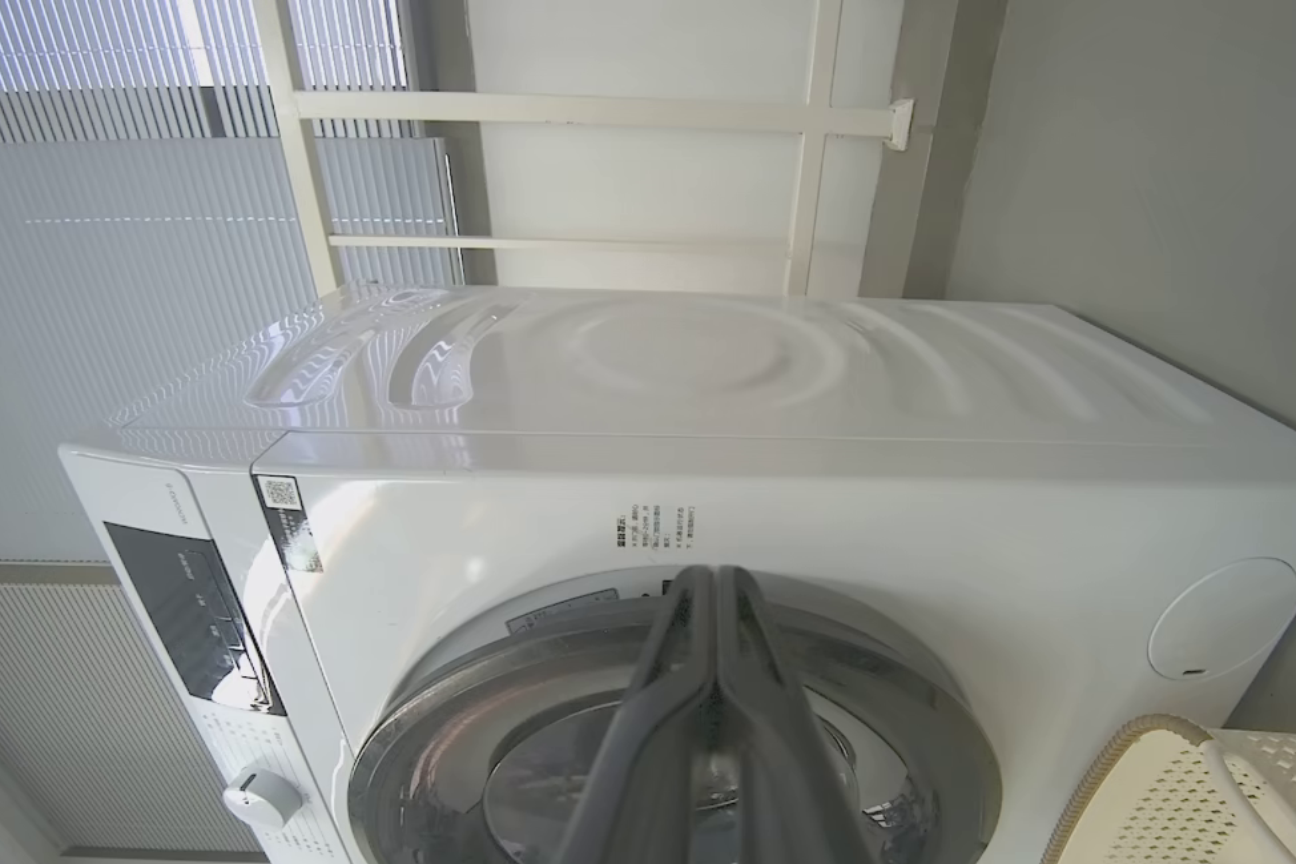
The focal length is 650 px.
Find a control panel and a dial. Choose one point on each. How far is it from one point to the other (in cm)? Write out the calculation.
Control panel: at (184, 605), depth ≈ 39.6 cm
Dial: at (260, 799), depth ≈ 46.7 cm
Offset across the image ≈ 15.9 cm
Depth offset = 46.7 - 39.6 = 7.1 cm
Distance = sqrt(offset across the image^2 + depth offset^2) = sqrt(15.9^2 + 7.1^2) = 17.4 cm
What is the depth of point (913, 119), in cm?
91.1
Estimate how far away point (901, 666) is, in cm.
35.7
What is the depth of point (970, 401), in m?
0.45
